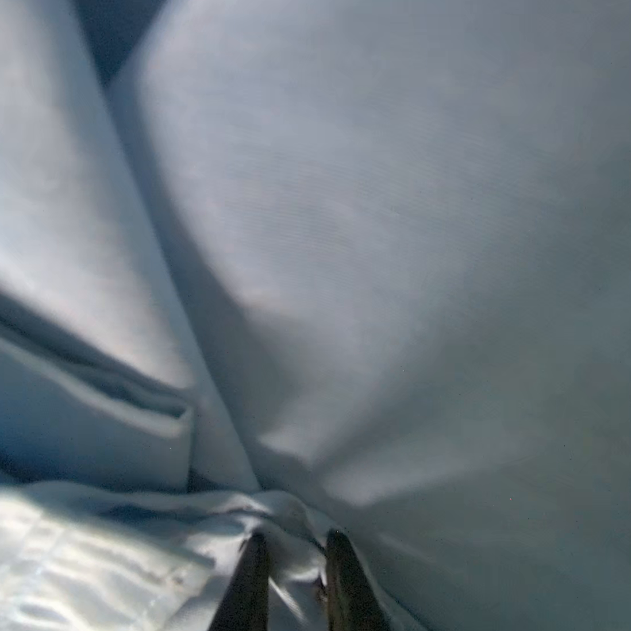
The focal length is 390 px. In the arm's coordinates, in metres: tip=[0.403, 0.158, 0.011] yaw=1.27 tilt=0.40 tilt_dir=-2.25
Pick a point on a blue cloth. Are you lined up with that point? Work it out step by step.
Blue cloth: pixel (444, 234)
Where the gripper would land: (291, 556)
Gap right in the image ~ 0.027 m
Gap up in the image ~ 0.072 m
Image right, in the arm's axes = (cos(yaw), sin(yaw)) = (cos(1.27), sin(1.27)) = (0.296, 0.955)
Image up, in the arm's axes = (-sin(yaw), cos(yaw)) = (-0.955, 0.296)
Move = gap right * image right + gap up * image up = 0.027 * (0.296, 0.955) + 0.072 * (-0.955, 0.296) = (-0.061, 0.047) m
Goal = tip + move = (0.403, 0.158) + (-0.061, 0.047) = (0.342, 0.205) m
Distance to move = sqrt((-0.061)**2 + 0.047**2) = 0.077 m
Lined up (within 0.02 m)? 0.077 >= 0.02, so no
